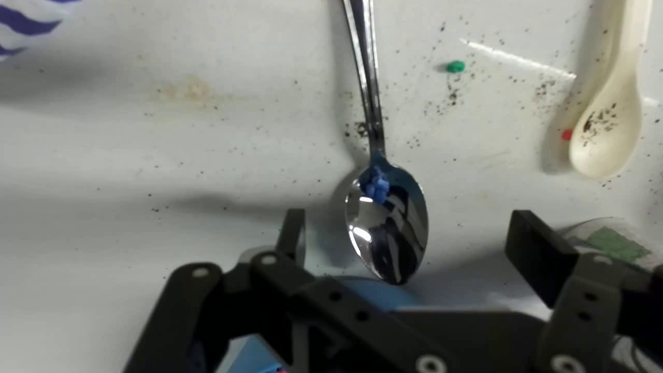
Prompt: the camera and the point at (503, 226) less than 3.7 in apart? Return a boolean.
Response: false

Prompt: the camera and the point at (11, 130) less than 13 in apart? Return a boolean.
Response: true

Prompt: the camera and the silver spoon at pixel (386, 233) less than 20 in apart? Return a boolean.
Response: true

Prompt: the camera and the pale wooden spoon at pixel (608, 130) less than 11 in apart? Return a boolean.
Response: true

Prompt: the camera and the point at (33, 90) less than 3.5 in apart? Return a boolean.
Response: false

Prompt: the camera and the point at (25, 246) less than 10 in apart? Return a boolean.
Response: true

